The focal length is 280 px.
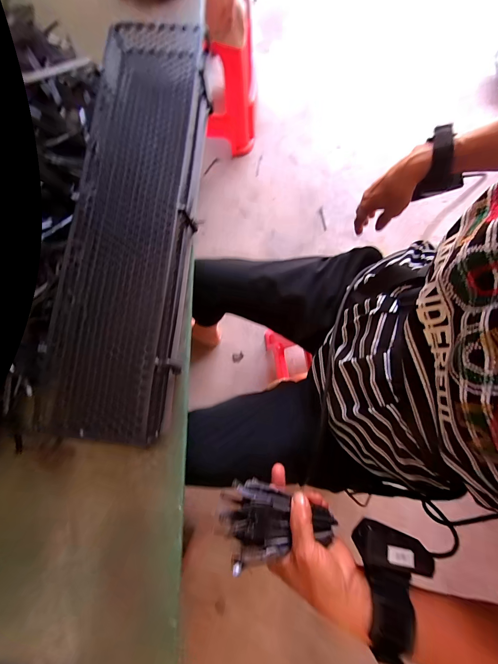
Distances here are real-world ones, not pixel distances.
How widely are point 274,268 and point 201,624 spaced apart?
1.043 meters

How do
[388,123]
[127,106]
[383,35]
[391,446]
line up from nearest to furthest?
[391,446] < [127,106] < [383,35] < [388,123]

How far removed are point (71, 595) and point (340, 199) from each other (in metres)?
1.249

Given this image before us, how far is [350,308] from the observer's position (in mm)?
389

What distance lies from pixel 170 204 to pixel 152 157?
0.307ft

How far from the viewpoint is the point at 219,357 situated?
39.45 inches

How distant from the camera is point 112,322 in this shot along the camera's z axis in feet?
1.174

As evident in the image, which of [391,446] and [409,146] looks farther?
[409,146]

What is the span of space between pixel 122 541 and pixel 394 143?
187.0 cm

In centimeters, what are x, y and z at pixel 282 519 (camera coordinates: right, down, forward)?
(3.4, 19.2, 29.0)

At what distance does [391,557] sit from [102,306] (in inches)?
16.32

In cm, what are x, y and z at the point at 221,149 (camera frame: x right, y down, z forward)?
(-10.2, -67.6, 105.0)

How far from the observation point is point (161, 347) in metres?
0.372

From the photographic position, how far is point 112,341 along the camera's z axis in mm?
353

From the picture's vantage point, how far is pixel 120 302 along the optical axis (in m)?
0.361

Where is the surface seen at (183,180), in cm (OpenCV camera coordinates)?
(-9.1, -20.9, 39.3)

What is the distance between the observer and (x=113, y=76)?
41.2cm

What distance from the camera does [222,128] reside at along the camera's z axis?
98.7cm

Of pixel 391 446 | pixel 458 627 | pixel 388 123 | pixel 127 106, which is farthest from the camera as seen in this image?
pixel 388 123

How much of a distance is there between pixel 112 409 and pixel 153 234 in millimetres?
230

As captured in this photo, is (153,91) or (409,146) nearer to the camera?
(153,91)

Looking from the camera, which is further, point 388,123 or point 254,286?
point 388,123

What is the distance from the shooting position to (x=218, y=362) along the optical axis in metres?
1.002
